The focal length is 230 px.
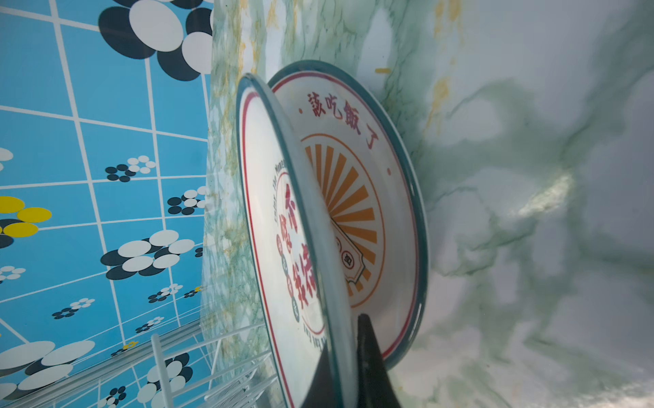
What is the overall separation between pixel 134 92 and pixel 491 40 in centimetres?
45.4

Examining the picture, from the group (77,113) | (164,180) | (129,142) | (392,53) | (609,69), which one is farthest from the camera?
(164,180)

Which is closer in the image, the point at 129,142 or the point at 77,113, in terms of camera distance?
the point at 77,113

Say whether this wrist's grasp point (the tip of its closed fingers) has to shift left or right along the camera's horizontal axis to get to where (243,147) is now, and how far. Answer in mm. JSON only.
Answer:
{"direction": "left", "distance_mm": 79}

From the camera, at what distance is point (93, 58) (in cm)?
29.2

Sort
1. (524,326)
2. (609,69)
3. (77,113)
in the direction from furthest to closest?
(77,113) → (524,326) → (609,69)

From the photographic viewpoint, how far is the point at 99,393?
69.1 cm

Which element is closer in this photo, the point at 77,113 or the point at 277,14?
the point at 277,14

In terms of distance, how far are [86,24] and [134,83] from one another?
0.069 m

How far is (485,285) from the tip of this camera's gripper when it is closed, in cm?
6.6

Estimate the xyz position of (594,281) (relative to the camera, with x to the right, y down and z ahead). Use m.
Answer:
(0.085, 0.027, 0.078)

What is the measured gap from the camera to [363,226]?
142 mm

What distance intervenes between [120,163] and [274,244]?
38.6cm

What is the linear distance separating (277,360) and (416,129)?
0.651ft

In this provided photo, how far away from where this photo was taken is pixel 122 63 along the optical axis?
310 mm

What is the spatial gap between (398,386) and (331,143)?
15.8 cm

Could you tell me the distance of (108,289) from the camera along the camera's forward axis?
1.809ft

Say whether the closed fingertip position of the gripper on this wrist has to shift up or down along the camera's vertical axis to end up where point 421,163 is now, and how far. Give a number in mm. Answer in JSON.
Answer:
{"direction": "up", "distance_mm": 67}

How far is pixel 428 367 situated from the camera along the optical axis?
0.133 metres

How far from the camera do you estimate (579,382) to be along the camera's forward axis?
0.084m

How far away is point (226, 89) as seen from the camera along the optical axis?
297mm

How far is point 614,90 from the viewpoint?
68mm

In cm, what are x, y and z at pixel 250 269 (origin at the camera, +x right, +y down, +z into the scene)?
(-13.8, 9.8, 33.1)

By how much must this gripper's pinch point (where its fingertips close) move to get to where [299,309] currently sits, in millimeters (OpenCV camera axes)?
(-33, 28, 76)

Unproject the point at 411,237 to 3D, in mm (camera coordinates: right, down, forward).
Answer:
(28, 16, 96)

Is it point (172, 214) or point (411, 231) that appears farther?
point (172, 214)

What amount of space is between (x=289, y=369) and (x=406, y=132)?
0.351 feet
